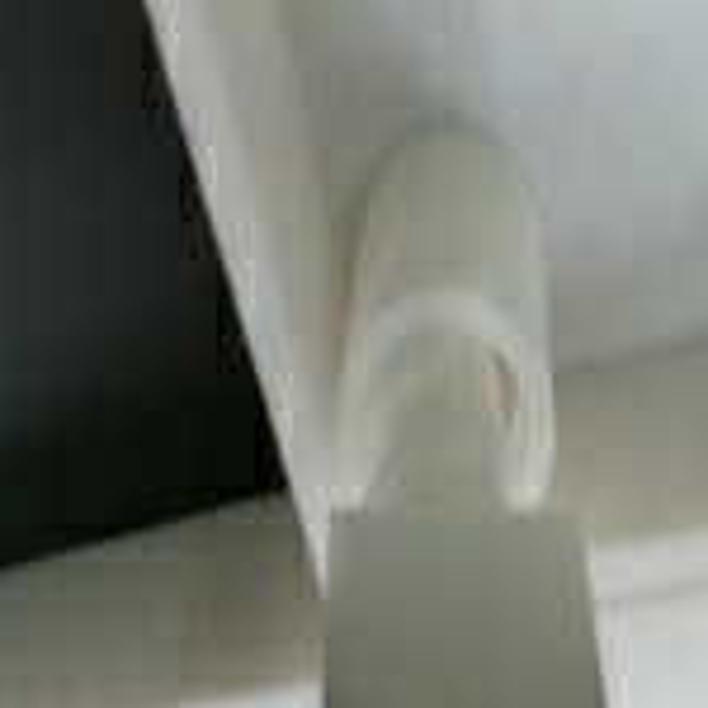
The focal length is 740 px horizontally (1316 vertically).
[request] What is the distance between the camera and pixel (143, 332)? Report lengths in cm.
[reply] Around 15.0 cm.
[request] Work out how far pixel (181, 535) is from the camera's viewpoint. Report lengths in cm.
[reply] Around 16.7 cm.
[request] If I drew a straight line from pixel (172, 313) to pixel (667, 644), how long would it be? Report lengths in cm.
[reply] Around 9.7 cm.
[request] What's the range from the camera to pixel (313, 663)? Report lengths in cm.
[reply] Around 13.9 cm.
[request] How much distance lies between pixel (11, 134) and pixel (143, 332), point to point? Report lengths in cm.
[reply] Around 3.0 cm.
[request] What is the distance between the camera and pixel (667, 644)? Report lengths in cm.
[reply] Around 12.3 cm.
[request] What depth would a depth sensor at the camera report for pixel (172, 313)? Report lengths in cm.
[reply] Around 14.8 cm.
[request] Please tell me the depth of pixel (630, 677) as seen from the camera. Report lengths in cm.
[reply] Around 12.7 cm.
